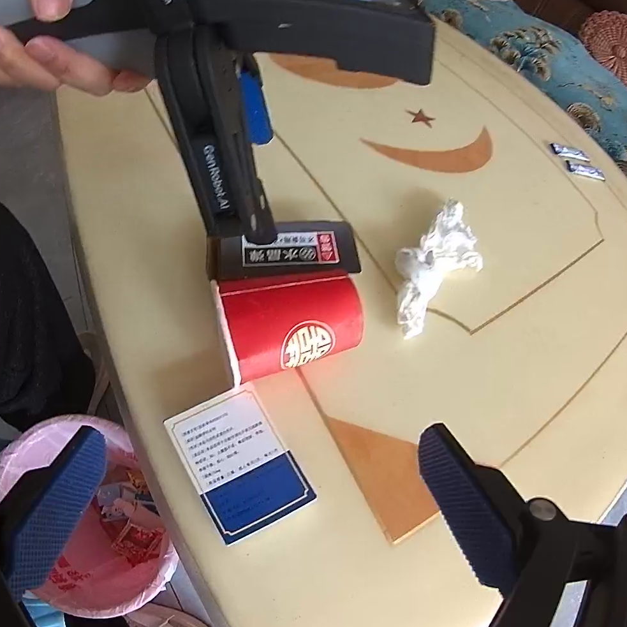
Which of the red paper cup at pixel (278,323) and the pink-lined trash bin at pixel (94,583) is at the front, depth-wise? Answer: the red paper cup
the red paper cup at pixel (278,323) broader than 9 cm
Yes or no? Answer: no
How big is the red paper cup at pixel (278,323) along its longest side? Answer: 84 mm
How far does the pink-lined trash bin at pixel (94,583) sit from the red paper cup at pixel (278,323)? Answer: 474 mm
